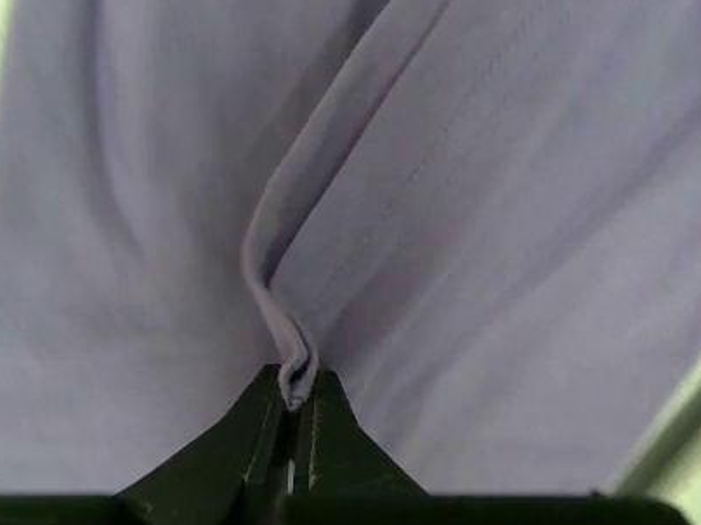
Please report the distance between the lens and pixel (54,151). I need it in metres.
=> approx. 0.142 m
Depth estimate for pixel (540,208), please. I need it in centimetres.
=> approx. 18.3 cm
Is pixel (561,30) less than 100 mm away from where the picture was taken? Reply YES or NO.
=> NO
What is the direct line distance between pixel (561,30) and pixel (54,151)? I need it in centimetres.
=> approx. 11.5 cm
